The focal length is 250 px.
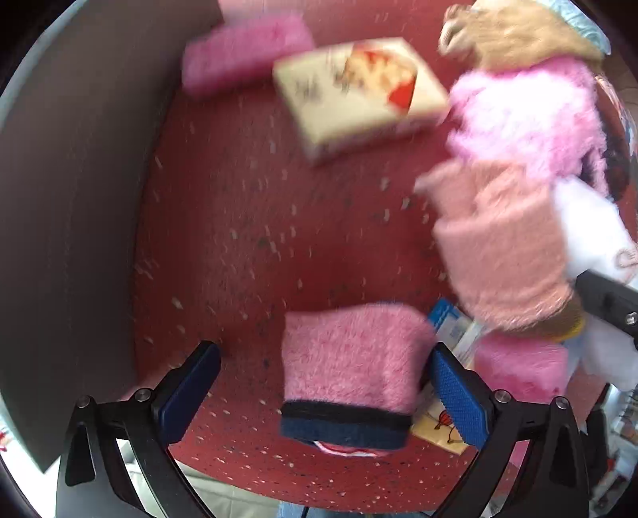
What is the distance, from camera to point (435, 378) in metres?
0.10

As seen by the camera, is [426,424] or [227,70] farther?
[426,424]

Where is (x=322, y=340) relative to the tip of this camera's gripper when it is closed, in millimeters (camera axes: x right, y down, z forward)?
(0, -7, -31)

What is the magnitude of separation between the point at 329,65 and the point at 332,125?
34 mm

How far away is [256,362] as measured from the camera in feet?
0.36

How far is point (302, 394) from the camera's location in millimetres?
91

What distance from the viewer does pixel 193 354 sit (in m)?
0.09

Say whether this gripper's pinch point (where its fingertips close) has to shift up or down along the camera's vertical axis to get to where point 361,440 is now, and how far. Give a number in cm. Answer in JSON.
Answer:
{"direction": "down", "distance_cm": 2.9}

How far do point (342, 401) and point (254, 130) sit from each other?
0.407ft

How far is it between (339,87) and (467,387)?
0.416 feet

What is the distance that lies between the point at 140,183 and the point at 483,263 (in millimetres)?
159

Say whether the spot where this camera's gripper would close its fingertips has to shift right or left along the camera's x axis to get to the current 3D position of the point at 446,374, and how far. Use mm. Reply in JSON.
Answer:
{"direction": "right", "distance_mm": 51}

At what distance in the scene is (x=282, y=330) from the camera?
0.11 m

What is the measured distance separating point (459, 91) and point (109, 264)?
0.659ft

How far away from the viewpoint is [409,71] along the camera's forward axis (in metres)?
0.08

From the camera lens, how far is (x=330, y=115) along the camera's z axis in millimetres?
83

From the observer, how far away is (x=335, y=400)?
3.36 inches

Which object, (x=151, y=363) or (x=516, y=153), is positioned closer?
(x=516, y=153)

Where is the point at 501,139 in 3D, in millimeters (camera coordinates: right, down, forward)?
(83, -62, 79)

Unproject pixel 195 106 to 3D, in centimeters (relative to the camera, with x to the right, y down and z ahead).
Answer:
(-6.7, -8.8, 9.6)

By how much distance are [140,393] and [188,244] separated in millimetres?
69

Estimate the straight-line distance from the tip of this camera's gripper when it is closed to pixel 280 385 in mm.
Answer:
35

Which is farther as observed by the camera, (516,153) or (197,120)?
(197,120)

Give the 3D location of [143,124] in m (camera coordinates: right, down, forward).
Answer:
(-0.090, -0.075, 0.082)

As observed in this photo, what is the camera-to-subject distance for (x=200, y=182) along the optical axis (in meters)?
0.10
